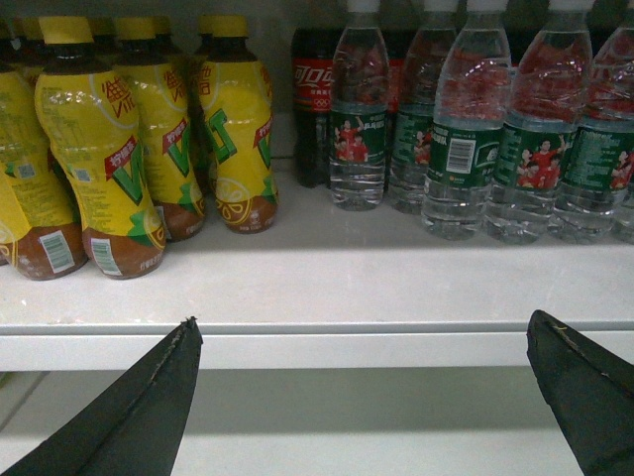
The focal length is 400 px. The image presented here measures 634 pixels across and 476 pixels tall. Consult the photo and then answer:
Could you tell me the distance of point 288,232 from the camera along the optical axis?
1.422ft

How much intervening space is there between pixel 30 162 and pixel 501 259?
16.43 inches

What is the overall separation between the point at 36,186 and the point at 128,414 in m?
0.329

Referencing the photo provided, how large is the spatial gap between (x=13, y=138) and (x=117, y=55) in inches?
4.20

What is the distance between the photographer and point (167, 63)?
34.1cm

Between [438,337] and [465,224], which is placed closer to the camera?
[438,337]

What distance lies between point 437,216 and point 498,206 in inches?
2.41

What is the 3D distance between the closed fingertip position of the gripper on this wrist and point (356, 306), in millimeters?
230

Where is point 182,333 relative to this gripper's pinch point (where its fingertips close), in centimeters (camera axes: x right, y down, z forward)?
(-4.1, -0.3, -1.0)

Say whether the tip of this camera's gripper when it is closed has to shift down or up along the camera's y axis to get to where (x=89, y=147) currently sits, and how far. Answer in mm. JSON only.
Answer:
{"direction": "up", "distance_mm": 97}

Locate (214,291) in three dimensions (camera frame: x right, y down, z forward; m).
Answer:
(-0.095, 0.037, 0.345)

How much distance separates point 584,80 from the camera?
1.093 ft

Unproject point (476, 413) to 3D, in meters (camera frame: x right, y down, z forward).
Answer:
(0.201, 0.218, 0.521)

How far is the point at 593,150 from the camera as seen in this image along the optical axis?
0.360 meters

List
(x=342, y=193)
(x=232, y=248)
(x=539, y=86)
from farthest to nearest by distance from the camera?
(x=342, y=193)
(x=232, y=248)
(x=539, y=86)

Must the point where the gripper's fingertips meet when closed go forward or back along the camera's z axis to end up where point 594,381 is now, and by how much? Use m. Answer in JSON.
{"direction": "back", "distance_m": 0.022}

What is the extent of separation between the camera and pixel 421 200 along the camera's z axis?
0.456 metres

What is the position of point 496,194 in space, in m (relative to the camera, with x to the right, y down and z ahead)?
(0.173, -0.053, 0.397)

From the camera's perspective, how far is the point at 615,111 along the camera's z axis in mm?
341

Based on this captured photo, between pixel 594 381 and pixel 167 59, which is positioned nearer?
pixel 594 381

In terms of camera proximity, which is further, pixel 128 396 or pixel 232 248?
pixel 232 248

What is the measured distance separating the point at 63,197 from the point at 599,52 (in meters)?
0.484

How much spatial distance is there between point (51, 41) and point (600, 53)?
0.434m

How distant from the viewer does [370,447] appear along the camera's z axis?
482 millimetres

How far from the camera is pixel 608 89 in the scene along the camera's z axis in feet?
1.110

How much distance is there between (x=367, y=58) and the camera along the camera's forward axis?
396 mm

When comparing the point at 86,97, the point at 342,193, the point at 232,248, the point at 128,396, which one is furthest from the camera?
the point at 342,193
